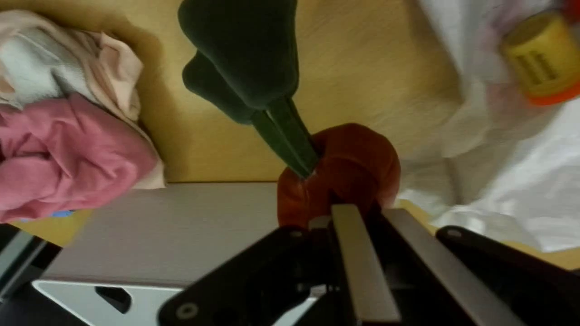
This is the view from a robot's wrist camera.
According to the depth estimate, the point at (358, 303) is 3 inches from the camera.
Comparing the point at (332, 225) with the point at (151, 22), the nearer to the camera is the point at (332, 225).
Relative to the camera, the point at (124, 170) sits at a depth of 14 inches.
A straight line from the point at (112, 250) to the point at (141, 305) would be 7 inches long.
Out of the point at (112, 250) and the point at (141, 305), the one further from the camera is the point at (141, 305).
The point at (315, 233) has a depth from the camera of 5 inches.
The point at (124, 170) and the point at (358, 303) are 14 inches apart.
